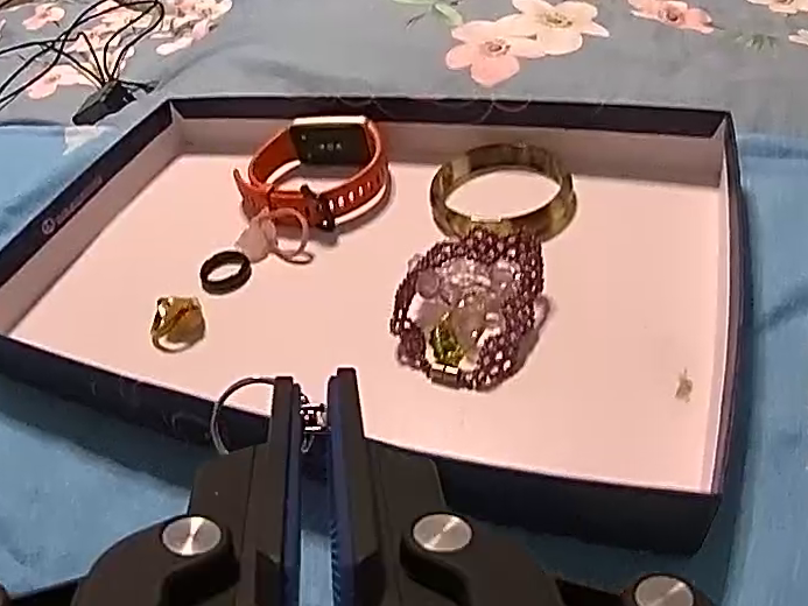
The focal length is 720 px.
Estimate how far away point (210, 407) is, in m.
0.21
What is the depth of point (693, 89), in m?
0.46
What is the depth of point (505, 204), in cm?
29.9
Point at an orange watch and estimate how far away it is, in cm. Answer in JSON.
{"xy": [325, 138], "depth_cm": 34.9}
